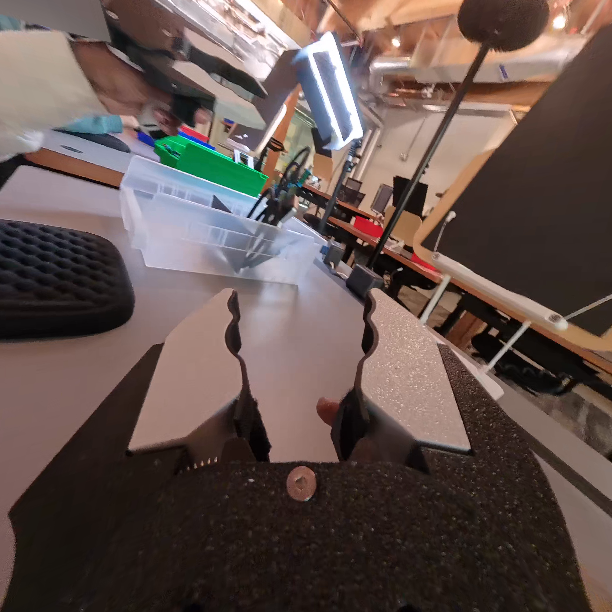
### Between the spot at pixel [574, 225] and the spot at pixel [489, 43], which is further from where the shot was taken?
the spot at pixel [489, 43]

### is the spot at pixel [298, 13] further away than 300 centimetres from cam
Answer yes or no.
yes

### From where the camera stands, is the spot at pixel [12, 435] or the spot at pixel [458, 426] closer?
the spot at pixel [458, 426]

### How far from the spot at pixel [458, 426] is the spot at pixel [200, 12]? I need it in cm. No need to be exact. Say it as you would aloud.
seven hundred thirty-four centimetres

### Estimate the camera's range to the spot at pixel [200, 12]. I need it in cm. No need to be exact. Say it as you would aloud.
four hundred sixty-seven centimetres

### Report the depth value at the spot at pixel [495, 256]. I need it in cm. No need to be exact. Say it as you would aloud.
forty-two centimetres

